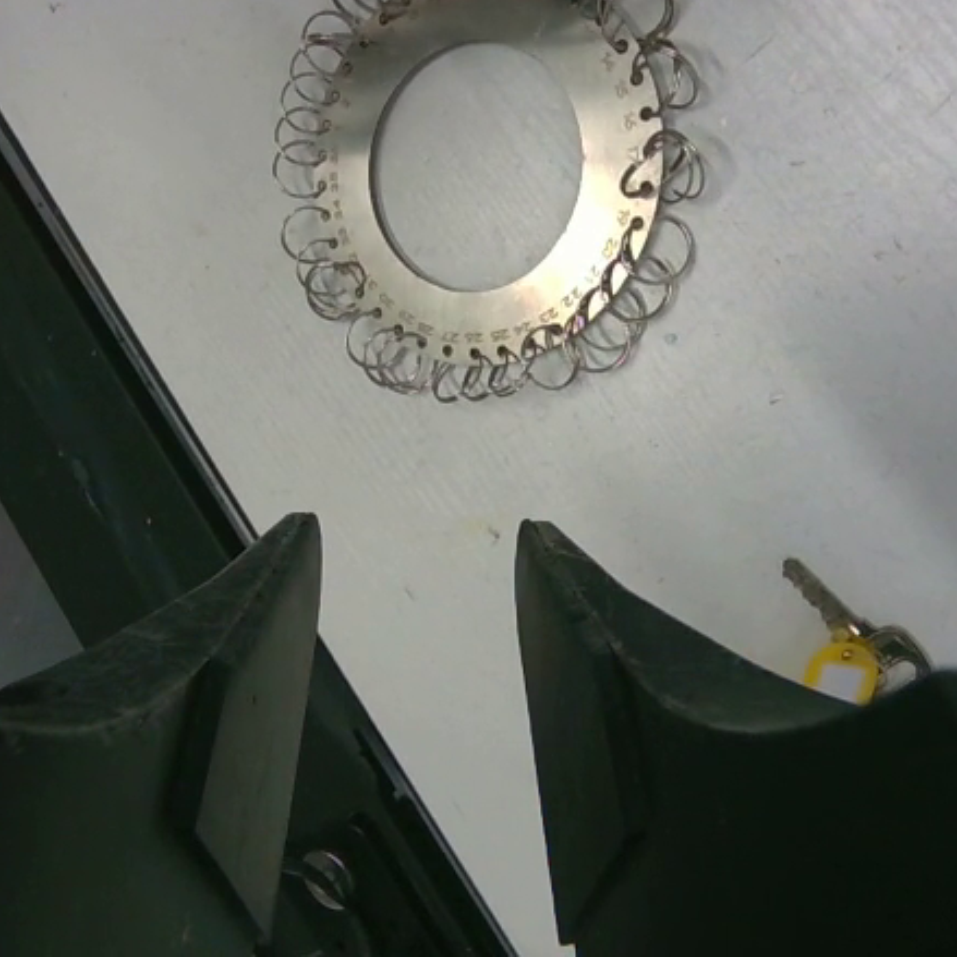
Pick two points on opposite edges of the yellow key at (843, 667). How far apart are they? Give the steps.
Actual size ≈ 2.1 cm
Edges: (814, 658), (878, 679)
Size in pixels = √((878 - 814)² + (679 - 658)²) = 67 px
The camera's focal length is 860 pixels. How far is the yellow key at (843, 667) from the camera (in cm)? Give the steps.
Distance from the camera = focal length × actual size / size in pixels = 860 × 2.1 / 67 = 27.0 cm
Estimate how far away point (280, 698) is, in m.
0.111
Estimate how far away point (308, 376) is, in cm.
36.6
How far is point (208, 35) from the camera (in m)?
0.360
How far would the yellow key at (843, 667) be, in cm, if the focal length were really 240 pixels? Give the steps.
Distance from the camera = focal length × actual size / size in pixels = 240 × 2.1 / 67 = 7.5 cm
